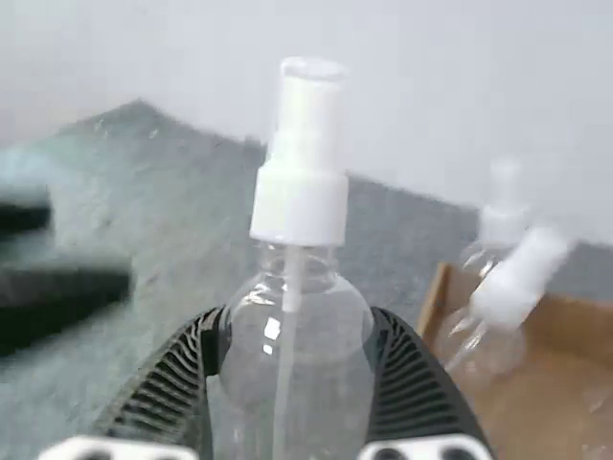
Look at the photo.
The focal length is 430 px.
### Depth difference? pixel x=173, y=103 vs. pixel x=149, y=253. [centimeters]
26.0 cm.

